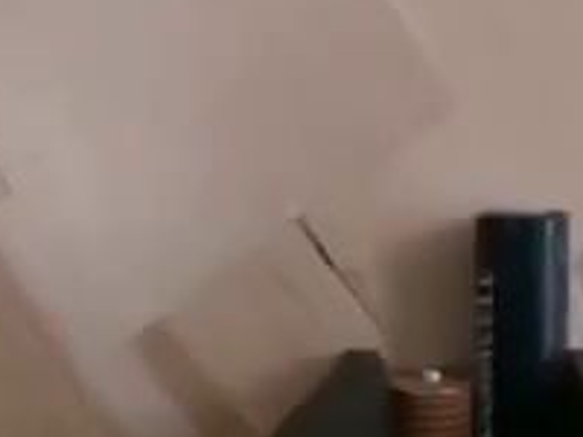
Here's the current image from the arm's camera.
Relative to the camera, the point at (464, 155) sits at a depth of 9.4cm.
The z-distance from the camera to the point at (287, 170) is 9.4cm.
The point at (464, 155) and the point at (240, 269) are 2.5cm apart.
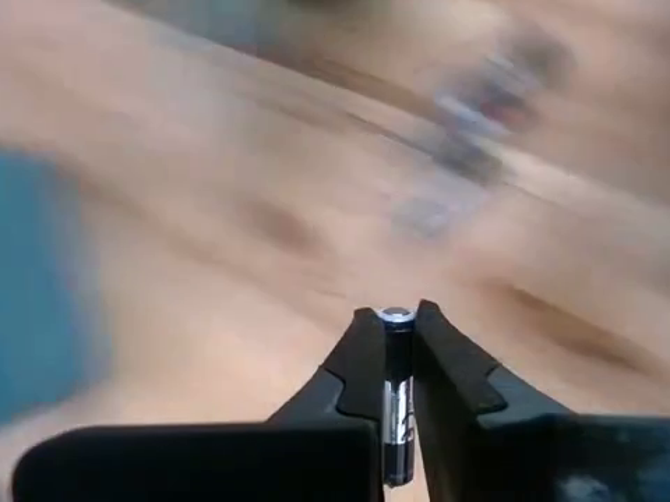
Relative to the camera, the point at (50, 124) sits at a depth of 25.4cm.
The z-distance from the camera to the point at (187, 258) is 22.1cm.
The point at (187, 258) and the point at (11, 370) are 9.7cm apart.
